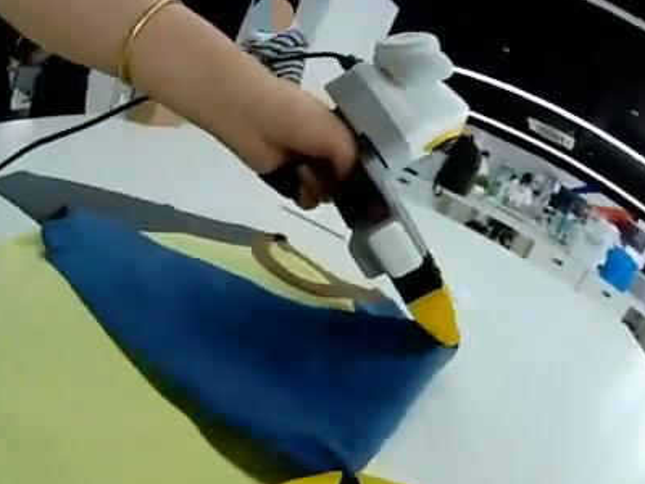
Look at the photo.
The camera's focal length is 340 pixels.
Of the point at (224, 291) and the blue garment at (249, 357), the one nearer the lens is the blue garment at (249, 357).
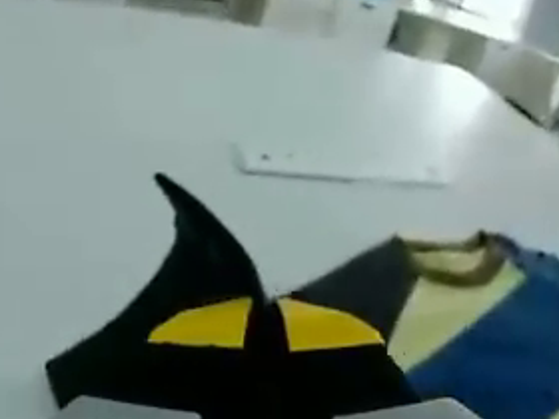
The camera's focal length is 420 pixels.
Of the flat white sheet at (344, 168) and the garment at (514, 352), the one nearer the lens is the garment.
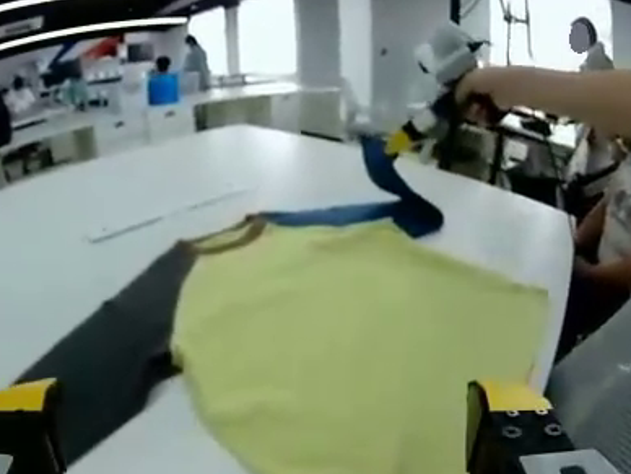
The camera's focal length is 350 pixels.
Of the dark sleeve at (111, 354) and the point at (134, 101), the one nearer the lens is the dark sleeve at (111, 354).
